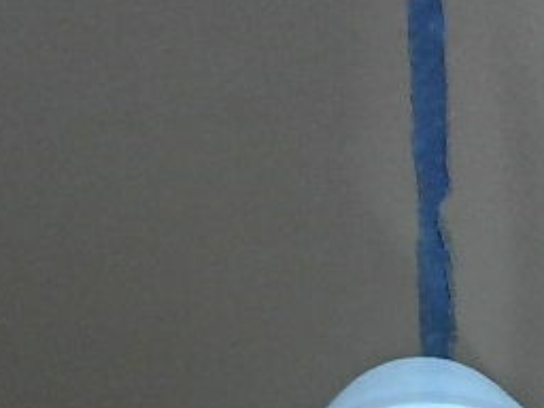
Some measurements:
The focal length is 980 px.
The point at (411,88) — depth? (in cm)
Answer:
~25.4 centimeters.
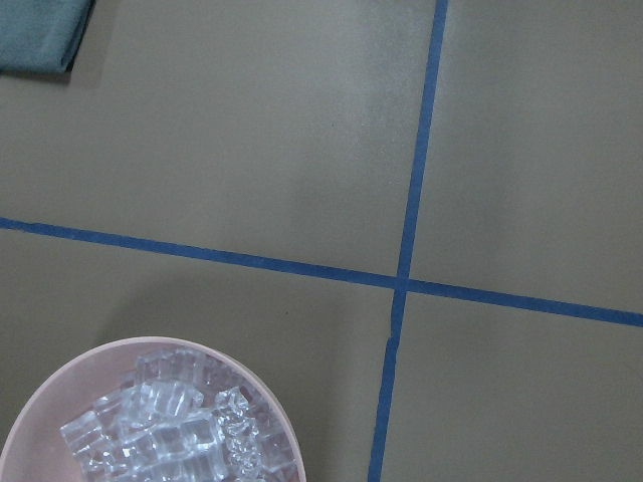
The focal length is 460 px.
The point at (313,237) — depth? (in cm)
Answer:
~39.3 centimeters.
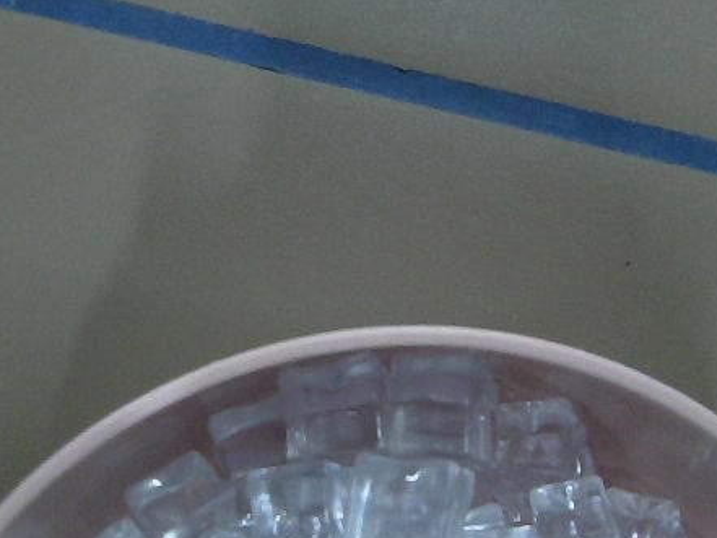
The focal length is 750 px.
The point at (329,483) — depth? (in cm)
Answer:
~17.2 centimeters.
